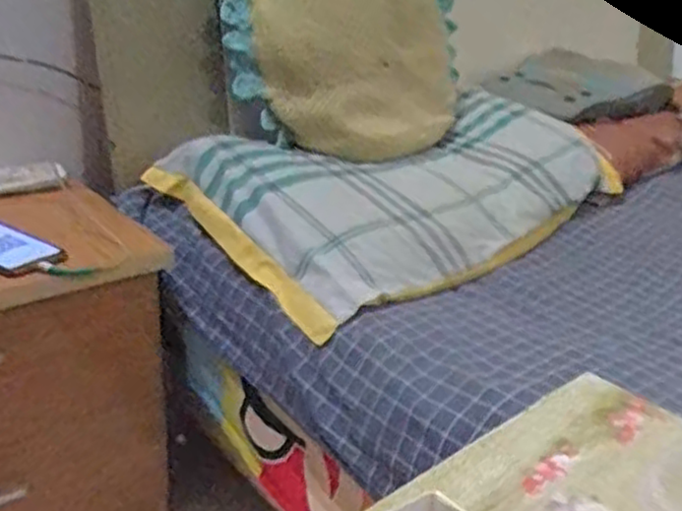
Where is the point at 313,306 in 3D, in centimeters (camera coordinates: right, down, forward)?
(-3.1, 6.0, 85.9)

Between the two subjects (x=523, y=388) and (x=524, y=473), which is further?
(x=523, y=388)

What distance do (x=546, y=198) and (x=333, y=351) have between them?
20.57 inches

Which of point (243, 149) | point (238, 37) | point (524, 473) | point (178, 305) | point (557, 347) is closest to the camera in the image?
point (524, 473)

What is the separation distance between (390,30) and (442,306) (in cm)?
55.1

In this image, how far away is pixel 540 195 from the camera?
1157 mm

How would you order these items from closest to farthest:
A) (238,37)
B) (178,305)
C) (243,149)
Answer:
(178,305)
(243,149)
(238,37)

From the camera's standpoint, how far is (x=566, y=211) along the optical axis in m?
1.160

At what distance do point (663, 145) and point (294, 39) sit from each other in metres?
0.781

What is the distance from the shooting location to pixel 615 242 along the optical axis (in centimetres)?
111.9

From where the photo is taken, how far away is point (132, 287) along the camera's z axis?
2.937 feet

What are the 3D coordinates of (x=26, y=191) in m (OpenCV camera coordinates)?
(-0.442, -0.090, 1.070)

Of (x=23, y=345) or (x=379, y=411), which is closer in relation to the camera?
(x=379, y=411)

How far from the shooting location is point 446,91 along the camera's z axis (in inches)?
53.80

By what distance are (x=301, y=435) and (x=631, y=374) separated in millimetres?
364

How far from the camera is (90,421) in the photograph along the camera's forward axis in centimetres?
88.0

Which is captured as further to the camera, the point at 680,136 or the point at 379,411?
the point at 680,136

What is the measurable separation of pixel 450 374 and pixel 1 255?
54.4 centimetres

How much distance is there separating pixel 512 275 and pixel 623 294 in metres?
0.154

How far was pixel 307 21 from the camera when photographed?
1.214 metres

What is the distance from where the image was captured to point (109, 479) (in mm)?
915

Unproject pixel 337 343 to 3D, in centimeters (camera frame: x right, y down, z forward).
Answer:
(-0.4, 9.8, 81.6)

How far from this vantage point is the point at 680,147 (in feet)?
4.806
